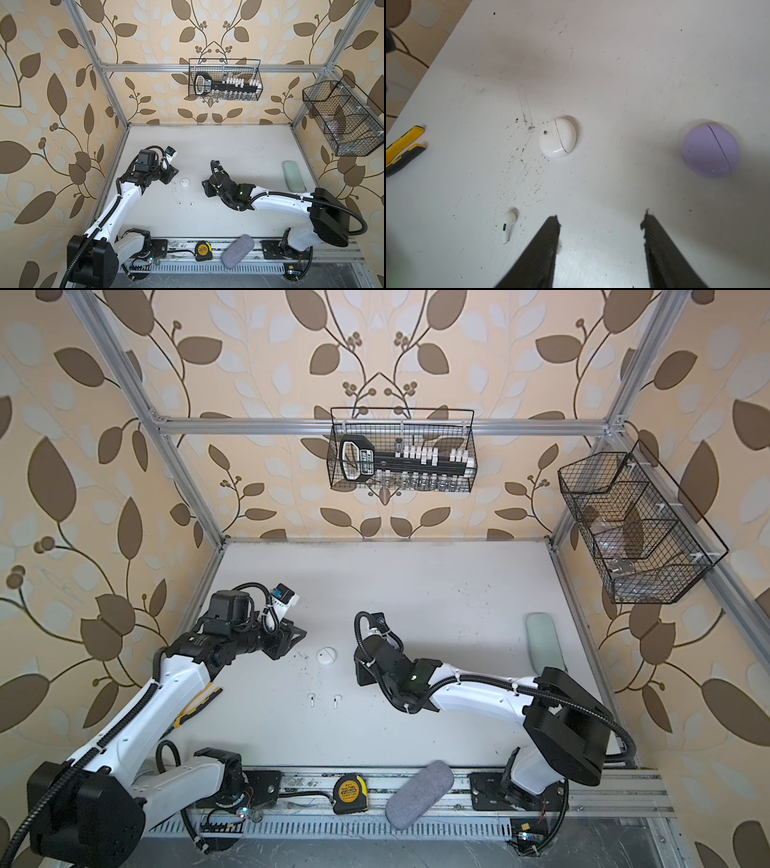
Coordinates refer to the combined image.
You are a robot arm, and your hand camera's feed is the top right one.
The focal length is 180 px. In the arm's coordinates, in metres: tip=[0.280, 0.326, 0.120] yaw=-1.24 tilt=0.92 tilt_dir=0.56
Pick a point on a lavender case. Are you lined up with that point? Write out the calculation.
Lavender case: pixel (710, 151)
Going straight down, the gripper lands at: (628, 217)
Offset right in the picture ≈ 0.084 m
Offset up in the picture ≈ 0.054 m
Picture right, in the arm's axes = (cos(yaw), sin(yaw)) = (cos(-1.24), sin(-1.24)) = (0.325, -0.946)
Picture up, in the arm's axes = (-sin(yaw), cos(yaw)) = (0.946, 0.325)
Move = offset right · picture right + offset up · picture up = 0.084 · (0.325, -0.946) + 0.054 · (0.946, 0.325) = (0.078, -0.062) m
Goal = tip + move = (0.280, 0.326) + (0.078, -0.062) = (0.358, 0.264) m
Length of the move = √(0.078² + (-0.062)²) = 0.100 m
Lined up (within 0.02 m)? 0.100 ≥ 0.02, so no
